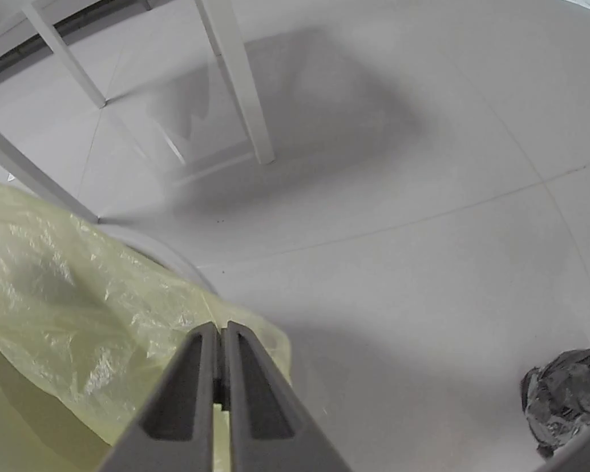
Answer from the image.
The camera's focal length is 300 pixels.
Work out whether the spot at [52, 73] or the spot at [379, 104] is the more distant one.

spot at [52, 73]

Work out whether the spot at [489, 162] or the spot at [98, 12] is the more distant one.

spot at [98, 12]

Work out whether the spot at [199, 186] or the spot at [174, 61] is the more distant one.

spot at [174, 61]

From the camera, how far is the spot at [138, 180] (inches)? Digits only.

18.9

